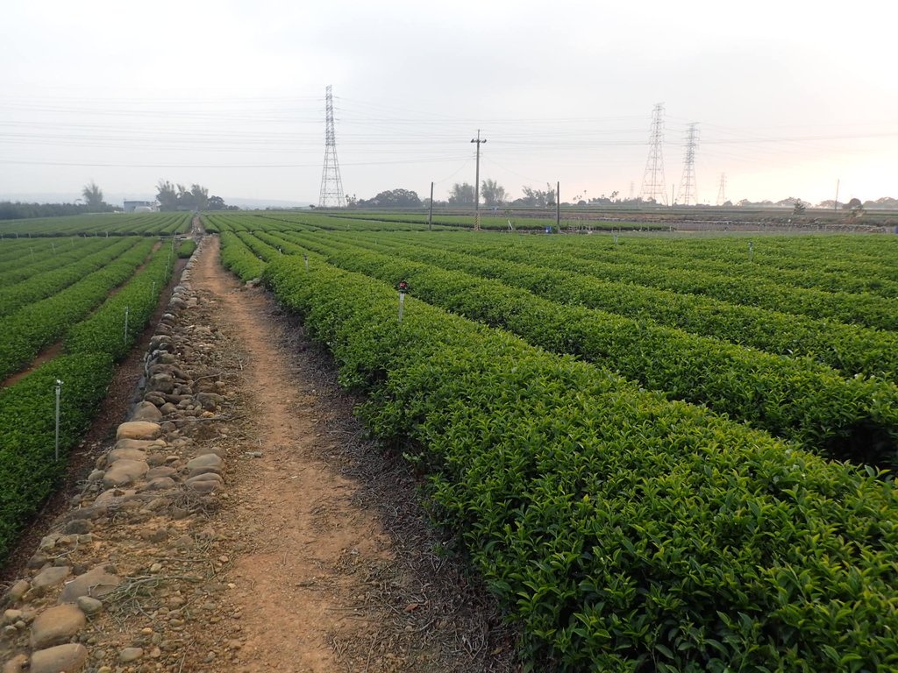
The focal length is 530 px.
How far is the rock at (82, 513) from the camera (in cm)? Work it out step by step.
Edge pixels: (70, 515), (98, 516)
Physical size ~ 26.4 cm
Size in pixels = sqrt((98 - 70)**2 + (516 - 515)**2) = 28 px
Distance from the camera = focal length * physical size / size in pixels = 530 * 26.4 / 28 = 499.7 cm
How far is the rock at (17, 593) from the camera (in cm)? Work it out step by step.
Edge pixels: (3, 603), (27, 580)
Physical size ~ 25.4 cm
Size in pixels = sqrt((27 - 3)**2 + (603 - 580)**2) = 33 px
Distance from the camera = focal length * physical size / size in pixels = 530 * 25.4 / 33 = 407.9 cm
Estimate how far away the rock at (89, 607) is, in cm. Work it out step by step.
Edge pixels: (76, 604), (102, 604)
Physical size ~ 18.2 cm
Size in pixels = 102 - 76 = 26 px
Distance from the camera = focal length * physical size / size in pixels = 530 * 18.2 / 26 = 371.0 cm
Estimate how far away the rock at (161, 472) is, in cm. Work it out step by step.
Edge pixels: (146, 474), (177, 471)
Physical size ~ 33.7 cm
Size in pixels = sqrt((177 - 146)**2 + (474 - 471)**2) = 31 px
Distance from the camera = focal length * physical size / size in pixels = 530 * 33.7 / 31 = 576.2 cm
